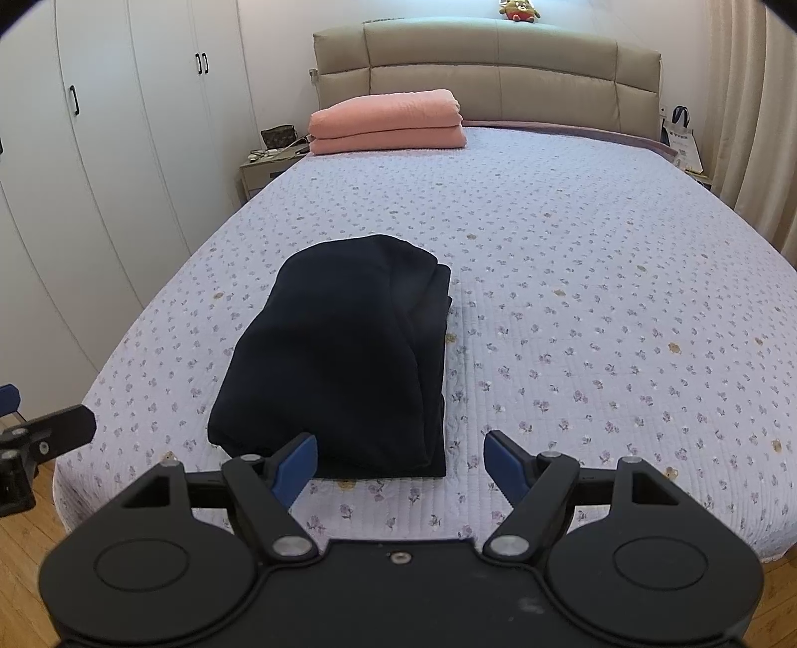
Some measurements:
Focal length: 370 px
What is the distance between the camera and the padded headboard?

In this image, the depth of the padded headboard is roughly 1.434 m.

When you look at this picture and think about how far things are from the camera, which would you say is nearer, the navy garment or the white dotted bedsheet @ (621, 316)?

Between the navy garment and the white dotted bedsheet, the one closer to the camera is the navy garment.

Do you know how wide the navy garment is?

The estimated width of the navy garment is 0.266 m.

